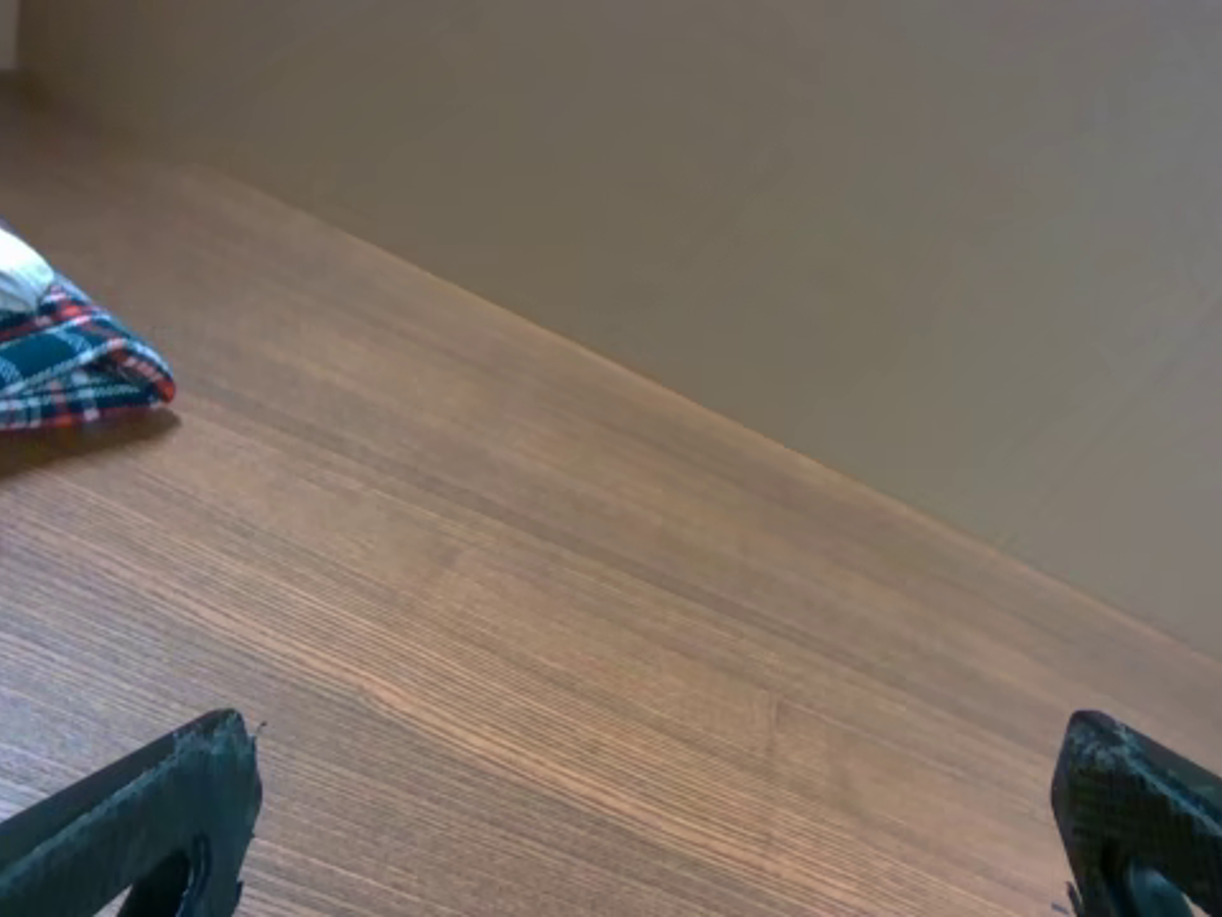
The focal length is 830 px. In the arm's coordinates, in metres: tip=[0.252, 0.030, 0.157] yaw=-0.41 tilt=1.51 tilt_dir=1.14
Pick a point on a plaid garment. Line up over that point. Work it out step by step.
Plaid garment: pixel (59, 370)
Going straight down, the gripper lands: below the picture
Gap right in the picture: about -0.192 m
Gap up in the picture: about 0.225 m
Picture right, in the arm's axes = (cos(yaw), sin(yaw)) = (cos(-0.41), sin(-0.41)) = (0.917, -0.399)
Picture up, in the arm's axes = (-sin(yaw), cos(yaw)) = (0.399, 0.917)
Move = gap right * picture right + gap up * picture up = -0.192 * (0.917, -0.399) + 0.225 * (0.399, 0.917) = (-0.086, 0.283) m
Target = tip + move = (0.252, 0.030) + (-0.086, 0.283) = (0.166, 0.313) m
Length of the move = sqrt((-0.086)^2 + 0.283^2) = 0.296 m
Already lined up (within 0.02 m)? 0.296 >= 0.02, so no
